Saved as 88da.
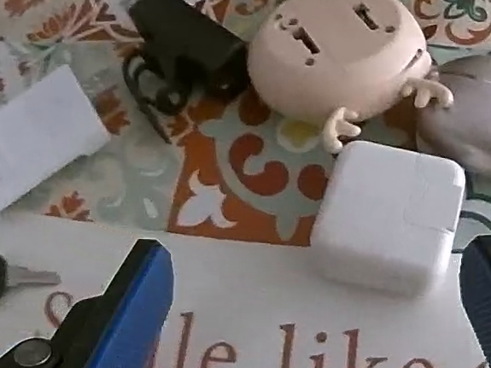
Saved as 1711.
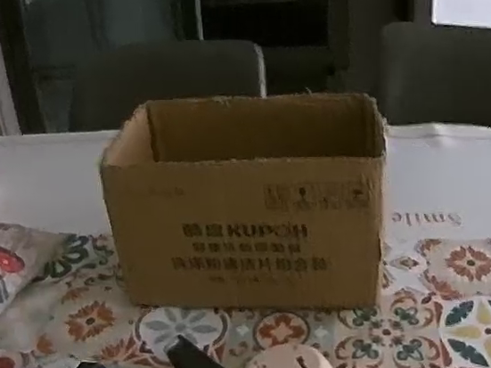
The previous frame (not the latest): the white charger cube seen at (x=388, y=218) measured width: 0.043 m.
